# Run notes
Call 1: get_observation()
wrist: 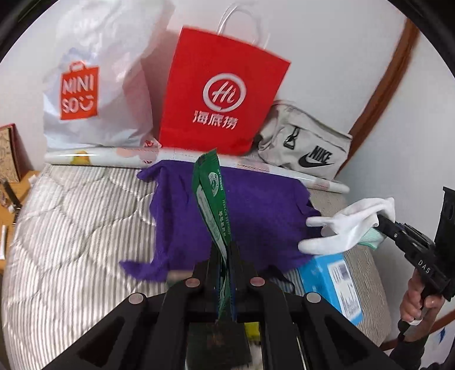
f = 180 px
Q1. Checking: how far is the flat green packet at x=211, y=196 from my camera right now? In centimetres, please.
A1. 8.9

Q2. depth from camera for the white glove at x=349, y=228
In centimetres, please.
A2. 17.8

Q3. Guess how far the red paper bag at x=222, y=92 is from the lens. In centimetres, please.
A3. 33.1

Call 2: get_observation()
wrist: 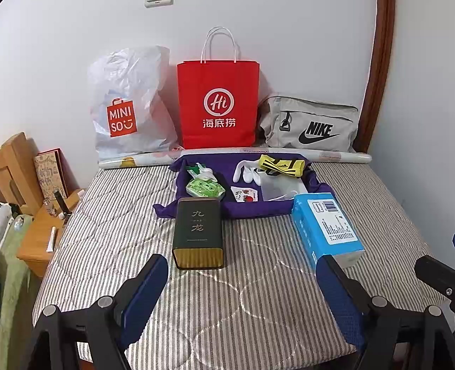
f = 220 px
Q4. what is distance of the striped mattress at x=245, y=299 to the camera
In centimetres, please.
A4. 30.5

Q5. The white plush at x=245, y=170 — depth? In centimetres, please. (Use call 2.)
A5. 54.4

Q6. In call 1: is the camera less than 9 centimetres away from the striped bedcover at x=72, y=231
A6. No.

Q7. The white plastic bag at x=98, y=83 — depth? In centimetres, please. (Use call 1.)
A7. 19.9

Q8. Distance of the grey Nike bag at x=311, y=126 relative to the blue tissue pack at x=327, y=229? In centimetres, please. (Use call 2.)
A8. 38.9

